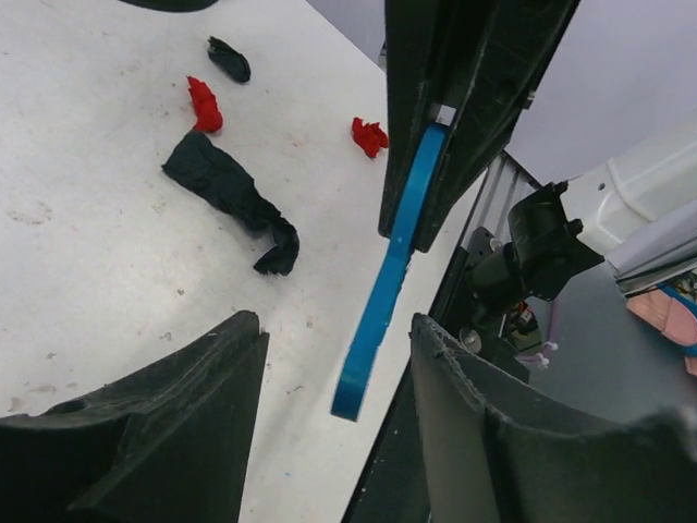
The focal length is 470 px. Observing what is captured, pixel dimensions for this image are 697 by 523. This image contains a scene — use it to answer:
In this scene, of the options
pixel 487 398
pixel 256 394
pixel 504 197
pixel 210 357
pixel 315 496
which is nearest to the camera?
pixel 487 398

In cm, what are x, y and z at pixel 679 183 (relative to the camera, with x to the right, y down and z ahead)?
(26.0, -6.1, 36.7)

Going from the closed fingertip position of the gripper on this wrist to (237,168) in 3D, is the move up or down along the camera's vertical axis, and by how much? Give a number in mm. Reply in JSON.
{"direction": "up", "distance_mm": 101}

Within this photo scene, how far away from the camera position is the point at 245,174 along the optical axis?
16.56 inches

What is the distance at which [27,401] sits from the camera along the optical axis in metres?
0.271

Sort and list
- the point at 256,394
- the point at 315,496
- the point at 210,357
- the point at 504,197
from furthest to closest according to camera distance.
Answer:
the point at 504,197, the point at 315,496, the point at 256,394, the point at 210,357

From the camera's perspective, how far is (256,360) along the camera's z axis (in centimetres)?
13.1

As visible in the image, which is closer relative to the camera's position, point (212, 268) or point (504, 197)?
point (212, 268)

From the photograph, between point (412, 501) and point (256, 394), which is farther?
point (412, 501)

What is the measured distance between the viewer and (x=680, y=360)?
74.5cm

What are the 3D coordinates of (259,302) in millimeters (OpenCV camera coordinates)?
(-73, 34, 388)

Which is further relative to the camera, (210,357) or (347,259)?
(347,259)

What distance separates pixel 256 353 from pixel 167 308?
0.238m

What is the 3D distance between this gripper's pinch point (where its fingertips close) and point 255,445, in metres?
0.219

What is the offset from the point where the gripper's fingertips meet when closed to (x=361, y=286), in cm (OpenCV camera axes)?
(1.7, 0.5, 30.7)

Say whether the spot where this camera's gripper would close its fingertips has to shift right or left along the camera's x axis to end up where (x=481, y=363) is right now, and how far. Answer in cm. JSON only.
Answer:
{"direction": "right", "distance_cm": 3.2}

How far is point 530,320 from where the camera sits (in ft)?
1.888

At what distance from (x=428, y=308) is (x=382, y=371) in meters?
0.102

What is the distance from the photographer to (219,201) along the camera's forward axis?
1.328 feet

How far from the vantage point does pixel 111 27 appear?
44.9cm

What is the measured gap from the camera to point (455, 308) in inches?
19.83

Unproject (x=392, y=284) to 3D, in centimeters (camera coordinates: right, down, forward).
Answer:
(1.6, 0.9, 17.5)

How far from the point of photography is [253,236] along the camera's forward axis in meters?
0.417

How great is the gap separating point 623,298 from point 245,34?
0.675 m

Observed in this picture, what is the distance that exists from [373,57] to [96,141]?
48.0 centimetres

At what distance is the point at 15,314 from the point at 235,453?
0.835 ft

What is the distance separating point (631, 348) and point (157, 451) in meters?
0.759
